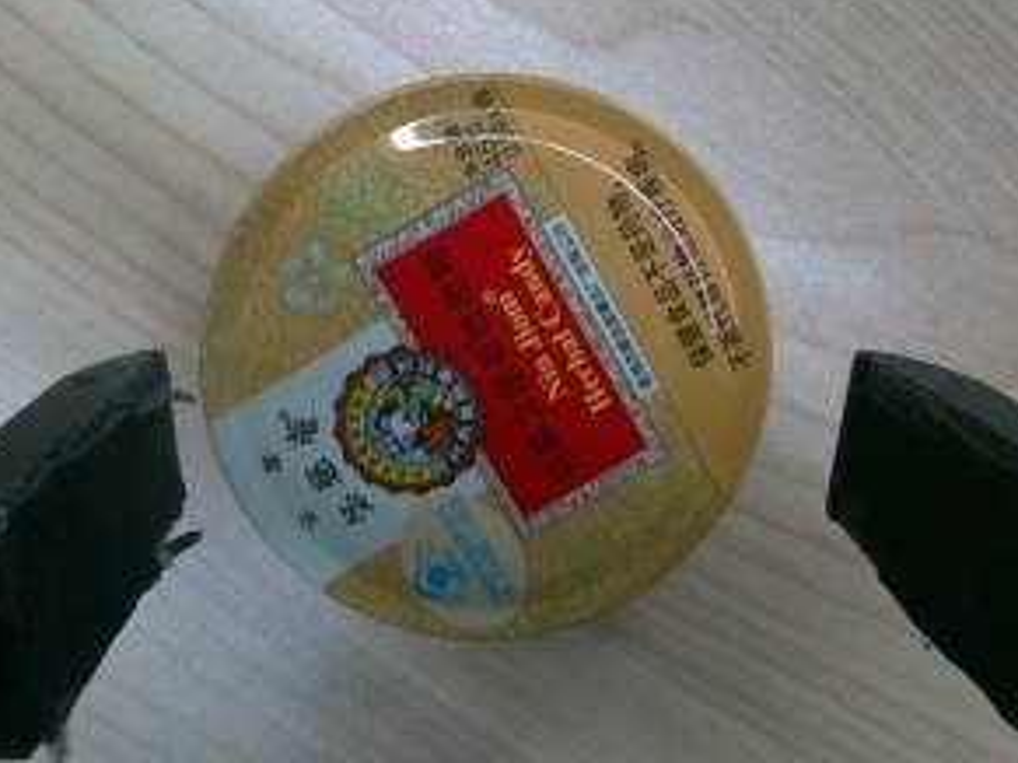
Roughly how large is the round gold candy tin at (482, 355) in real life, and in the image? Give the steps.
Real size ≈ 6.8 cm
Opposite edges: (204, 355), (771, 355)
Size in pixels = 771 - 204 = 567 px
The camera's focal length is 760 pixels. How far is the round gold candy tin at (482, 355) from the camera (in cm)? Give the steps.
Depth = focal length * real size / size in pixels = 760 * 6.8 / 567 = 9.1 cm
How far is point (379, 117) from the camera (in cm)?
8.5
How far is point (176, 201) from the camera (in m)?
0.108
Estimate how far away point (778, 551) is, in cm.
12.1
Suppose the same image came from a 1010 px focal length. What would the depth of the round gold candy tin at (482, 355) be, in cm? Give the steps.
Depth = focal length * real size / size in pixels = 1010 * 6.8 / 567 = 12.1 cm
